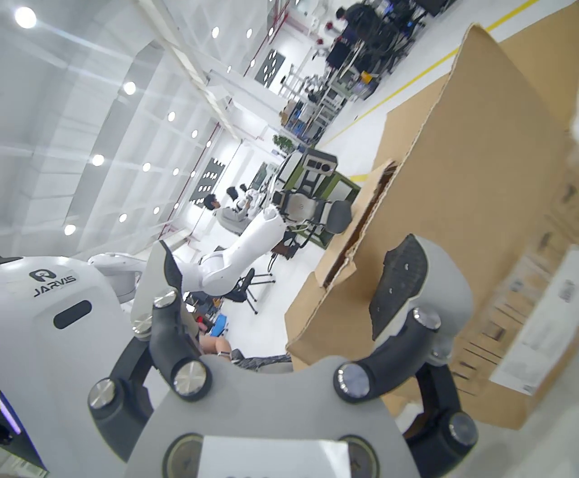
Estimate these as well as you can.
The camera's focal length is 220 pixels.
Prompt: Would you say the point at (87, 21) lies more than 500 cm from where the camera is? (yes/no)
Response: no

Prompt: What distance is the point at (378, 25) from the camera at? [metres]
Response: 3.246 m

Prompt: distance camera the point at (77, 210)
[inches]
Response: 158.2 in

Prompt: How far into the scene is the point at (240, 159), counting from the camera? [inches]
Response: 244.1 in

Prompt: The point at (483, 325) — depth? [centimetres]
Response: 15.3 cm

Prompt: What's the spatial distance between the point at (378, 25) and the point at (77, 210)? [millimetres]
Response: 6319 mm

